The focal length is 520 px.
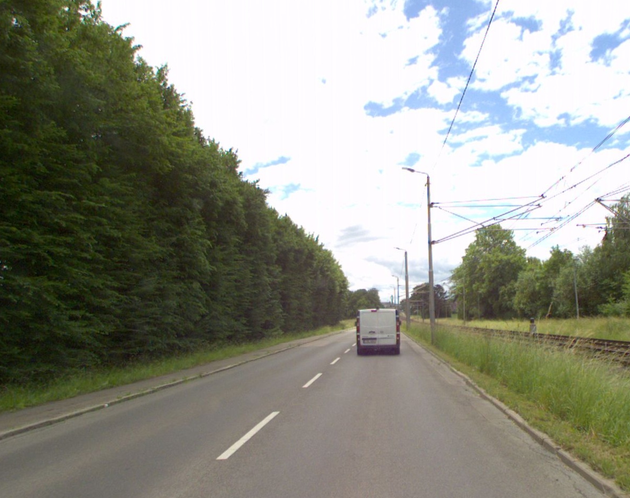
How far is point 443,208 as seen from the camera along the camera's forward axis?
27.2m

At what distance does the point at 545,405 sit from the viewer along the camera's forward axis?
7.37 m

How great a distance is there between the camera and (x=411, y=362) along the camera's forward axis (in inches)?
674

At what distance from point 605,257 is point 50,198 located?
5584cm

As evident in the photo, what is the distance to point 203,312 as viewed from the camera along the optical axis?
26805mm

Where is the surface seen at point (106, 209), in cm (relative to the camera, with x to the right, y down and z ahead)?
(-636, -113, 1747)

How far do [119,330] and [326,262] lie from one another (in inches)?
2228

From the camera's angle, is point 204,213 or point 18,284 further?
point 204,213

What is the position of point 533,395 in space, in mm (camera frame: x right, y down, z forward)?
(3698, 2422, 8137)

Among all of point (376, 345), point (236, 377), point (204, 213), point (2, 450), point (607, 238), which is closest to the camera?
point (2, 450)

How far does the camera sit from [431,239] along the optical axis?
2632cm

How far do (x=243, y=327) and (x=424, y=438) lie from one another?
1171 inches

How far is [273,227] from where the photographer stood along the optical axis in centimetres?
4335

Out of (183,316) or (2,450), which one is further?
(183,316)

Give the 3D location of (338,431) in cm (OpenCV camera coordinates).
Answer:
(34, 245, 684)

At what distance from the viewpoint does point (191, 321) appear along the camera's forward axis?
27818 millimetres

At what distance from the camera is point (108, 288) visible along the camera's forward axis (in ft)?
64.4

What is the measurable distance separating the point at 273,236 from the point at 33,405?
121 feet

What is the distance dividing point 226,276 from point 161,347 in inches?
281

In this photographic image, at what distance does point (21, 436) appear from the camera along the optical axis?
25.6ft

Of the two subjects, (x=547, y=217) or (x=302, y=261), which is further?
(x=302, y=261)

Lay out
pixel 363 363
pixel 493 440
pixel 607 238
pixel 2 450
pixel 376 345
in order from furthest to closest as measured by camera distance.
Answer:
pixel 607 238 → pixel 376 345 → pixel 363 363 → pixel 2 450 → pixel 493 440

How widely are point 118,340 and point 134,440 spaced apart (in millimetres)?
14714
